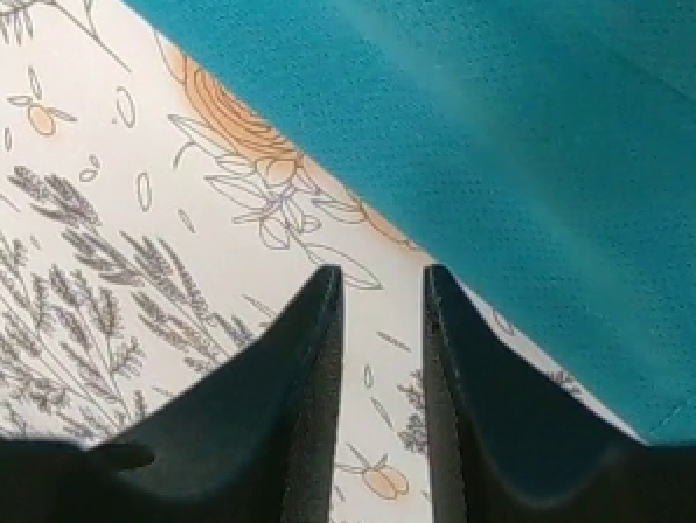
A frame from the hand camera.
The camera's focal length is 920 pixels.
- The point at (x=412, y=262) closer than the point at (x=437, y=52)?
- no
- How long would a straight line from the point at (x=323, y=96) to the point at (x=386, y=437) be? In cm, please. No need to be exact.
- distance from the point at (x=323, y=96) to the point at (x=386, y=437) is roughly 10 cm
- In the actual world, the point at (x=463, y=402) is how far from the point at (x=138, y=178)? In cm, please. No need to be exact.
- The actual distance between the point at (x=463, y=402) and the point at (x=138, y=178) is close to 16 cm.
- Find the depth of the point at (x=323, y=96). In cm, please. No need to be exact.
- Measured from the camera, the point at (x=323, y=96) is 18 cm away.
